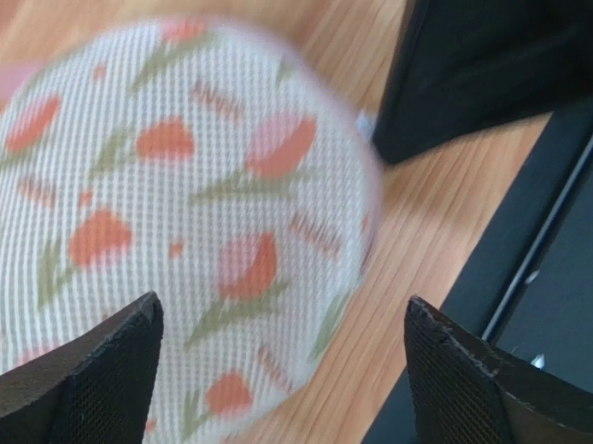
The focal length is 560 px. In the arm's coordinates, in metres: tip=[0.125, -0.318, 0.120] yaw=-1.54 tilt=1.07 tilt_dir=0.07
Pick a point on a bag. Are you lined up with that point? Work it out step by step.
Bag: at (176, 177)
Spot straight below the gripper: (296, 323)
Offset right in the image ≈ -0.043 m
Offset up in the image ≈ 0.053 m
Image right, in the arm's axes = (cos(yaw), sin(yaw)) = (cos(-1.54), sin(-1.54)) = (0.031, -1.000)
Image up, in the arm's axes = (-sin(yaw), cos(yaw)) = (1.000, 0.031)
Move = offset right × image right + offset up × image up = -0.043 × (0.031, -1.000) + 0.053 × (1.000, 0.031) = (0.052, 0.045) m
Goal = tip + move = (0.125, -0.318) + (0.052, 0.045) = (0.177, -0.273) m
Distance to move = √(0.052² + 0.045²) = 0.069 m
Lined up (within 0.02 m)? 0.069 ≥ 0.02, so no
